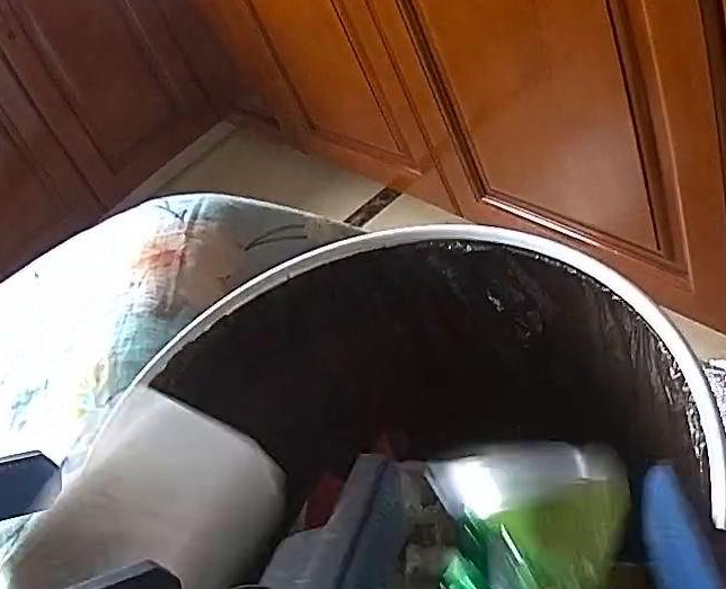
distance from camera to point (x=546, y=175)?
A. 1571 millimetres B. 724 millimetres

B. 724 millimetres

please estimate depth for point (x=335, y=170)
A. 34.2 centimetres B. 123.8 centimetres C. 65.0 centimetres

B. 123.8 centimetres

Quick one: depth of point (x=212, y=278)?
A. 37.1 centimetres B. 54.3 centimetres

A. 37.1 centimetres

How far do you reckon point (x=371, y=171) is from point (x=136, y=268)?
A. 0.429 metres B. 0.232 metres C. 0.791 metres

C. 0.791 metres

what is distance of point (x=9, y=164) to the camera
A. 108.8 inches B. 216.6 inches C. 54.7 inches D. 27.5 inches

C. 54.7 inches

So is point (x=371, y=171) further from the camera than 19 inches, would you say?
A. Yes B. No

A. Yes

